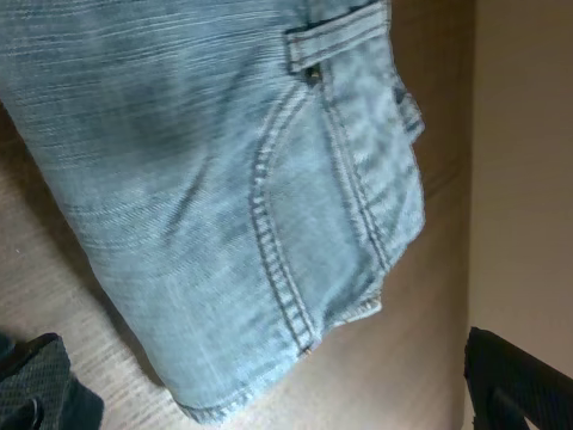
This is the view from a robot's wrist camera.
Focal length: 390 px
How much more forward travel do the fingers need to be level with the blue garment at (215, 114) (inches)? About 1.7 in along the axis.
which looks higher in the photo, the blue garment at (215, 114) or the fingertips The blue garment at (215, 114) is higher in the photo.
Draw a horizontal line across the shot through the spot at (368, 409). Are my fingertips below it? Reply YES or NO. NO.
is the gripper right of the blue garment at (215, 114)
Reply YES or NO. YES.
